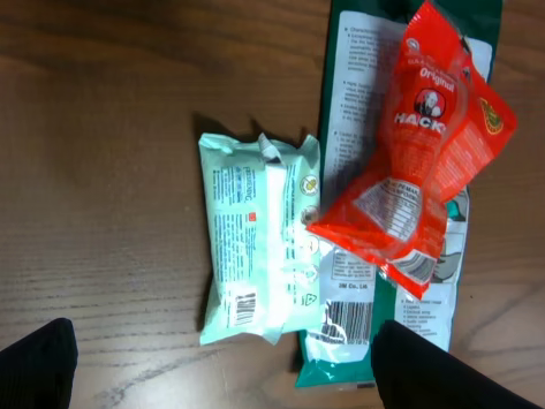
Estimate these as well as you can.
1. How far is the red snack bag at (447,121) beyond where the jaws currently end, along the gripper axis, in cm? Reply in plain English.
Projected onto the approach axis, the distance from the fingertips to the red snack bag at (447,121) comes to 14.1cm.
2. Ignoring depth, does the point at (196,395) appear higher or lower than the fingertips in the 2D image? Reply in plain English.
The point at (196,395) is lower in the 2D image.
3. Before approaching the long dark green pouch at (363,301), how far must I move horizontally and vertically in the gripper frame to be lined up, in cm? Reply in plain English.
In the gripper's own frame, pointing the fingers straight at the long dark green pouch at (363,301) calls for a shift of 10.1cm to the right and 10.3cm down.
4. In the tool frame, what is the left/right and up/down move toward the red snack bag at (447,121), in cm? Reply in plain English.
In the gripper's own frame, pointing the fingers straight at the red snack bag at (447,121) calls for a shift of 12.9cm to the right and 2.3cm up.
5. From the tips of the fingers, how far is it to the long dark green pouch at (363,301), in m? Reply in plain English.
From the fingertips, the distance to the long dark green pouch at (363,301) comes to 0.199m.
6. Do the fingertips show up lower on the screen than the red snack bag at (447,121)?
Yes.
